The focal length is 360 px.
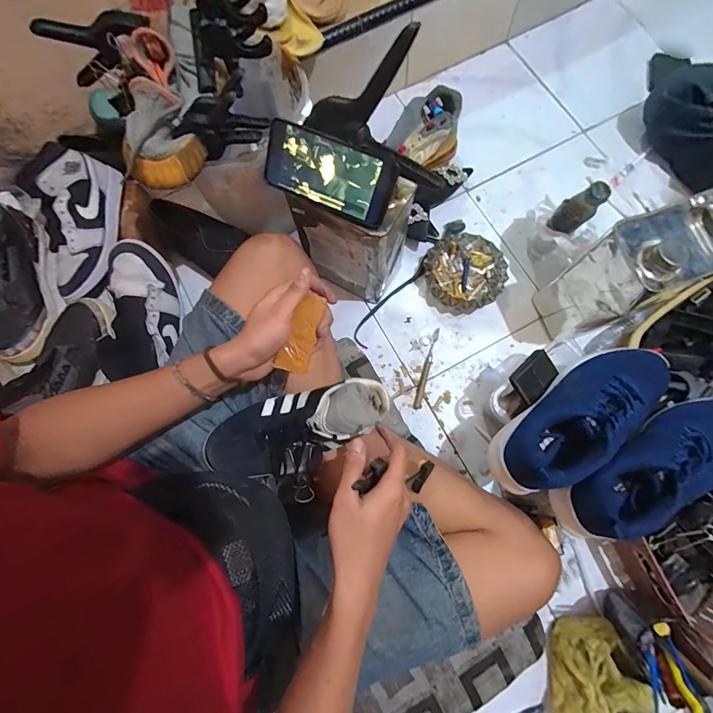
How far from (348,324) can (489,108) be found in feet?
1.862

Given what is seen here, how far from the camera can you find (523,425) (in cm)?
46.9

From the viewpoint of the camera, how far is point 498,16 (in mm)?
762

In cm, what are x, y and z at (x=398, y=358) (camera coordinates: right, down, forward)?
(7.9, 0.4, 66.5)

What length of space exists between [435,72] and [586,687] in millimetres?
1135

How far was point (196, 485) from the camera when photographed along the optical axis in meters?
0.420

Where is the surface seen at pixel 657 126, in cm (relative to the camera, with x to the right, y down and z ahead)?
(59.6, -45.6, 71.0)

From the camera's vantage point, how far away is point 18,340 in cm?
64.6

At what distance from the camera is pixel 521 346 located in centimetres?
66.3

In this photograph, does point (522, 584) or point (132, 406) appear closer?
point (132, 406)

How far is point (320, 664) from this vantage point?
0.986ft

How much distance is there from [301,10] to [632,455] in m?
0.857

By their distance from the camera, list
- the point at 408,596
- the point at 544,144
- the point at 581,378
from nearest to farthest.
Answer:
the point at 408,596
the point at 581,378
the point at 544,144

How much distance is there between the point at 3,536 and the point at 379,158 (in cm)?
46.8

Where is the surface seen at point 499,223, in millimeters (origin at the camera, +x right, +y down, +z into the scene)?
(288, -270, 725)

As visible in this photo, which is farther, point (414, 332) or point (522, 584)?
point (414, 332)

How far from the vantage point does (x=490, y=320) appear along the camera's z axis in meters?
0.677

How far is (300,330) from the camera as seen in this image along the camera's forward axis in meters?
0.402

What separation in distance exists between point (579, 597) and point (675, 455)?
291 millimetres

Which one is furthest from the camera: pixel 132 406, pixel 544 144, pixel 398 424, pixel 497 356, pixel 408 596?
pixel 544 144

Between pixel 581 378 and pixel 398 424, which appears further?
pixel 398 424

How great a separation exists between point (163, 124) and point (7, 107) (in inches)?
17.34

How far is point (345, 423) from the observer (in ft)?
1.486
